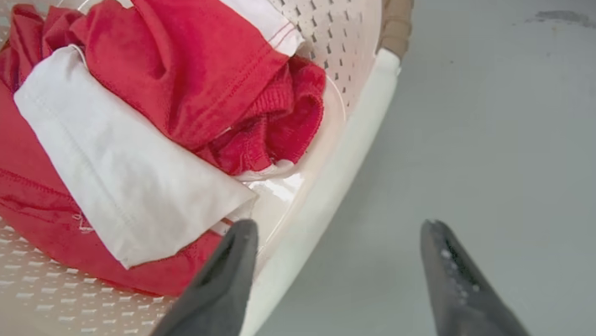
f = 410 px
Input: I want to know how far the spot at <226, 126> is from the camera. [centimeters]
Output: 28.0 centimeters
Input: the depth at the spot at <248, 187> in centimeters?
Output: 28.3 centimeters
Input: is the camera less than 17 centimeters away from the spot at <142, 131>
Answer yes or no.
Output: no
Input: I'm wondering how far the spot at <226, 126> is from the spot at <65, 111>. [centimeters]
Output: 9.6 centimeters
